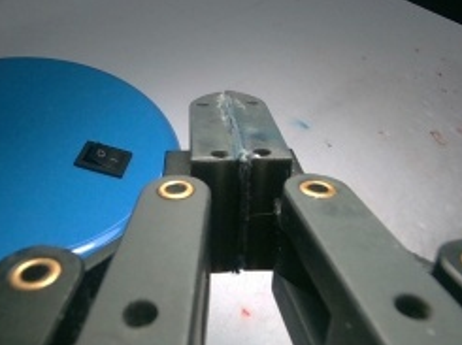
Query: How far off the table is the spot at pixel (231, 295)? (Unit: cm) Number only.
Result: 0.0
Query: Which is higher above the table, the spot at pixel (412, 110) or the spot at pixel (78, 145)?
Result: spot at pixel (78, 145)
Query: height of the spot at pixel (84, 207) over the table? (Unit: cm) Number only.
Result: 2.4
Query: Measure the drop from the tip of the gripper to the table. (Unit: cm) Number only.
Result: 8.9
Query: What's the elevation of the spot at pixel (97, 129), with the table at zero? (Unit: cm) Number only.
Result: 2.5
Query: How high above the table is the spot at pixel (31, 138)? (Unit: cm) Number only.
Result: 2.5
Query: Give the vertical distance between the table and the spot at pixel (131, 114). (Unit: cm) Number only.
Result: 2.5
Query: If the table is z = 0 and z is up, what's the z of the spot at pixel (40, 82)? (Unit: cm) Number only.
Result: 2.5
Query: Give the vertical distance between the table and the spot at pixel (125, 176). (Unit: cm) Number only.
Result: 2.4
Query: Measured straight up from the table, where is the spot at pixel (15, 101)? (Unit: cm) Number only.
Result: 2.5
